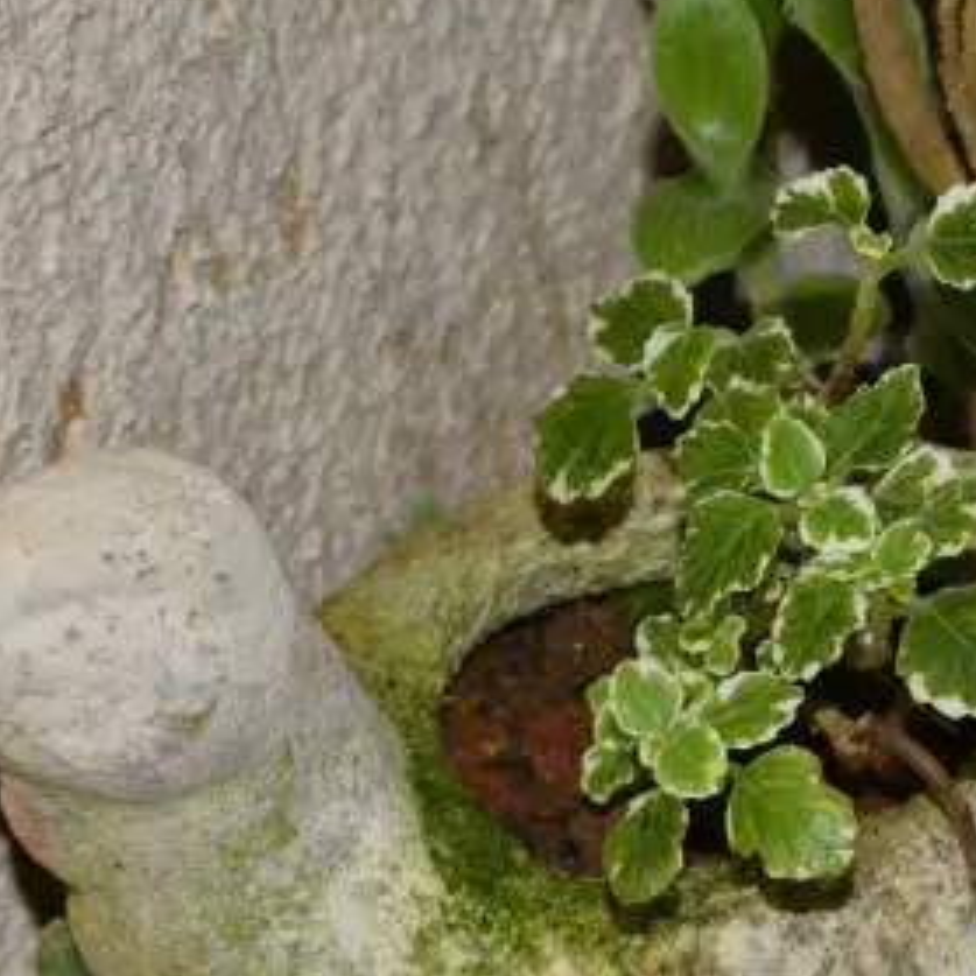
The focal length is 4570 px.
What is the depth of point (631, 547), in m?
1.020
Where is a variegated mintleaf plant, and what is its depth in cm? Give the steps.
Pixel: (785, 540)
Endpoints: (666, 890), (862, 183)
Apparent span = sqrt((862 - 666)**2 + (890 - 183)**2) = 734 px
Physical span ~ 14.8 cm
Distance = focal length * physical span / apparent span = 4570 * 14.8 / 734 = 92.1 cm
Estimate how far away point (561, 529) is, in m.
1.014
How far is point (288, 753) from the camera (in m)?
0.908
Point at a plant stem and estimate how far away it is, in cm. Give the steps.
Pixel: (858, 327)
Endpoints: (830, 404), (893, 253)
Apparent span = sqrt((893 - 830)**2 + (404 - 253)**2) = 164 px
Physical span ~ 3.4 cm
Distance = focal length * physical span / apparent span = 4570 * 3.4 / 164 = 94.7 cm
